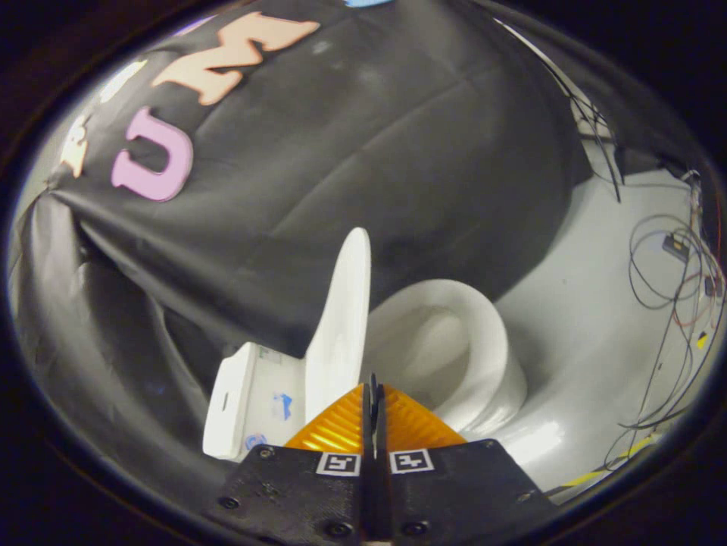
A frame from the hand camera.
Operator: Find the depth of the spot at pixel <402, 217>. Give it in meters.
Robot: 0.332 m
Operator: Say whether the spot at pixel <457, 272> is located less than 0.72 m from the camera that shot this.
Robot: yes
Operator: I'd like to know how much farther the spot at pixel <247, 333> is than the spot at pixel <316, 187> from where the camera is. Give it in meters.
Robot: 0.162 m
